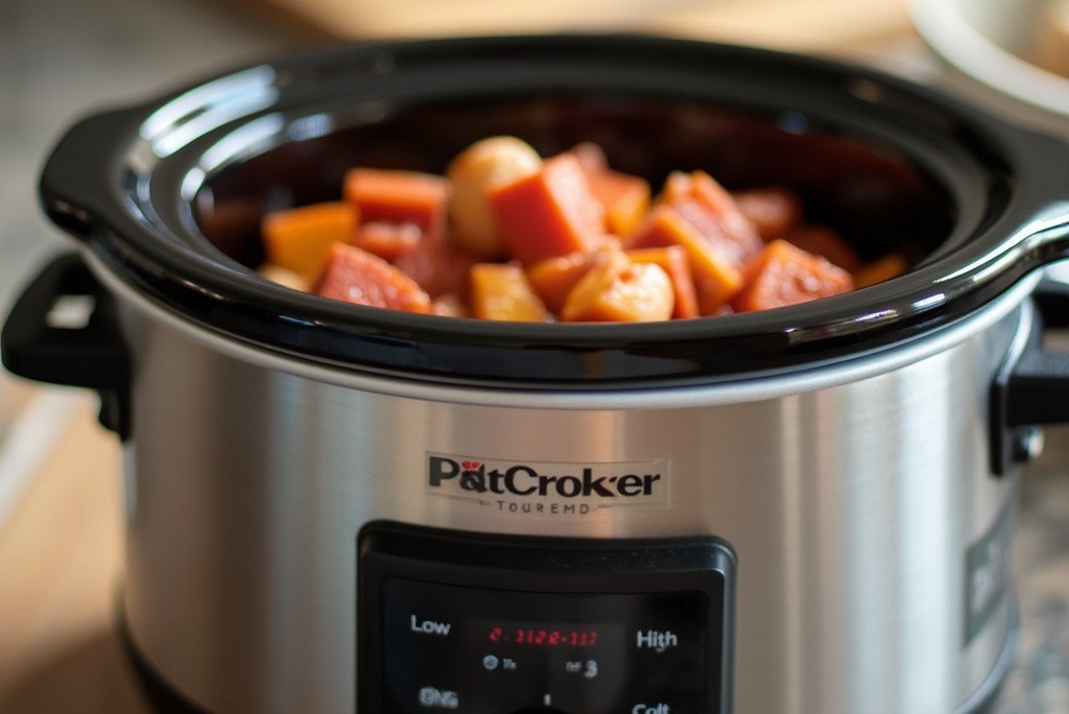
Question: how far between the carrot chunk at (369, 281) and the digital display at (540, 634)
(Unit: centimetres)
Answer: 13.1

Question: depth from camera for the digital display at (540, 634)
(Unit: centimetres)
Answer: 61.5

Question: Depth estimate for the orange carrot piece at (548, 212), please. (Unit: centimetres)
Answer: 71.5

